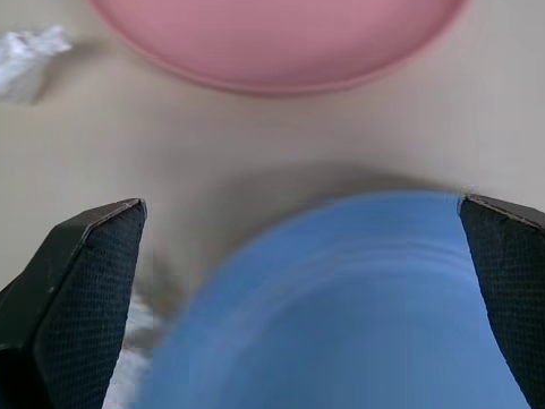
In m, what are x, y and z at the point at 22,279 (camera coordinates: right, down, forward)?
(-0.036, 0.011, 0.064)

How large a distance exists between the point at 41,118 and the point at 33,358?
170 mm

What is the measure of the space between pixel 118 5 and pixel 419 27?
5.56 inches

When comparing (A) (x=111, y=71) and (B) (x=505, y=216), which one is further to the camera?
(A) (x=111, y=71)

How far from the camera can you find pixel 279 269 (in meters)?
0.179

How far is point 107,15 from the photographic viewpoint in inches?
7.81

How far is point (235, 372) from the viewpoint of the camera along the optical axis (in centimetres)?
16.5

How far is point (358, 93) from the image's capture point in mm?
208

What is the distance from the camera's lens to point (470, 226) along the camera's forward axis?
0.319 ft

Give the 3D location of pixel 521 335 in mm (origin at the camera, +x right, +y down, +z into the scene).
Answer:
(43, 23, 79)

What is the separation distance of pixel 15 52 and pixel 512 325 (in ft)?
0.606

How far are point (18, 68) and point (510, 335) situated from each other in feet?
0.598

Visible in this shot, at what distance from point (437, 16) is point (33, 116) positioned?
19.1cm

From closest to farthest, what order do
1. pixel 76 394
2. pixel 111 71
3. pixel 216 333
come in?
pixel 76 394
pixel 216 333
pixel 111 71

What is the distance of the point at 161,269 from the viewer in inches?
6.96

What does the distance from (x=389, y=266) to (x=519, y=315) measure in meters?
0.102

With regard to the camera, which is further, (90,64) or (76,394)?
(90,64)

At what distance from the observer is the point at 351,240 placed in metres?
0.183

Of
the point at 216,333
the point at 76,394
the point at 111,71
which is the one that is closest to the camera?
the point at 76,394

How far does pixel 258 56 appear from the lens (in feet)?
0.679

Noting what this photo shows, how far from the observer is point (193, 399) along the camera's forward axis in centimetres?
15.9

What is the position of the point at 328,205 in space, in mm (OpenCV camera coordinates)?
(24, 0, 191)

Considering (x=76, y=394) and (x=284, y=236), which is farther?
(x=284, y=236)
